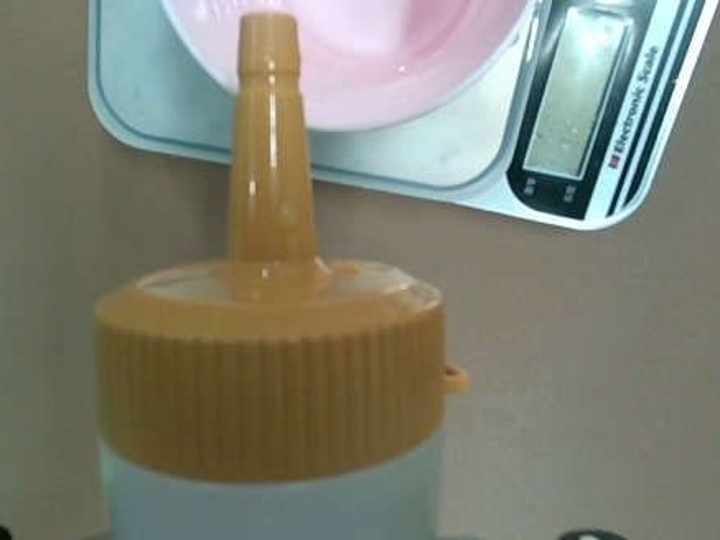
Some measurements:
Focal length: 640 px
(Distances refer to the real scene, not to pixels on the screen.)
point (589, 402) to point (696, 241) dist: 8 cm
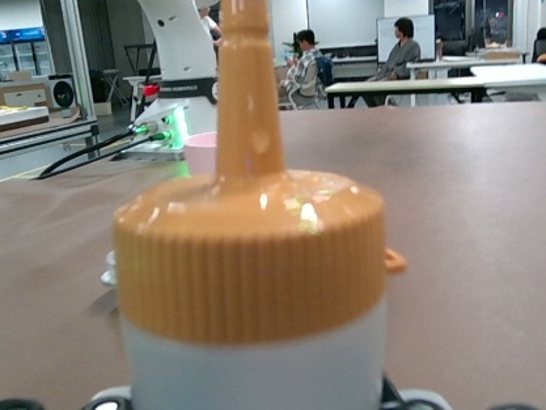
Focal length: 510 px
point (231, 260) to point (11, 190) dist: 84 cm
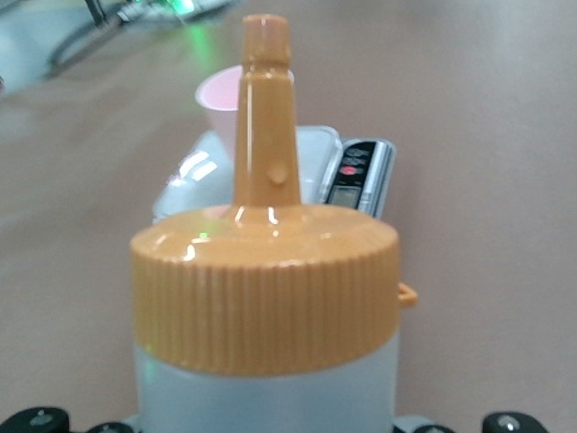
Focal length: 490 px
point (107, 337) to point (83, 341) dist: 2 cm
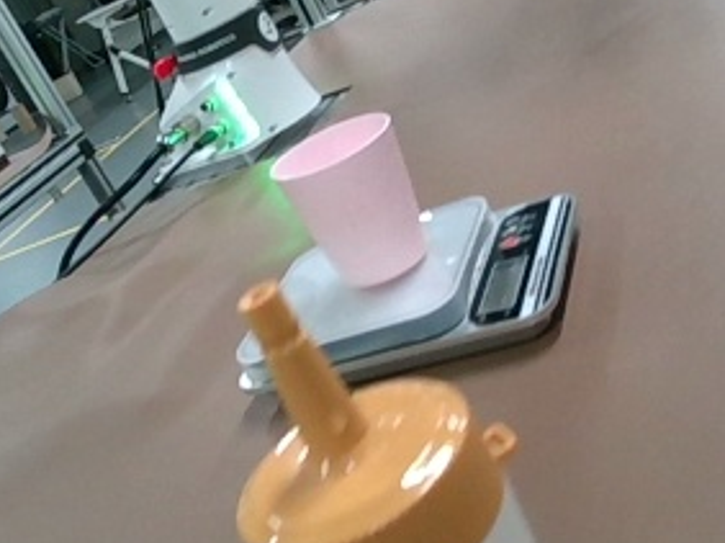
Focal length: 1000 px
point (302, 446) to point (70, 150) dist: 201 cm
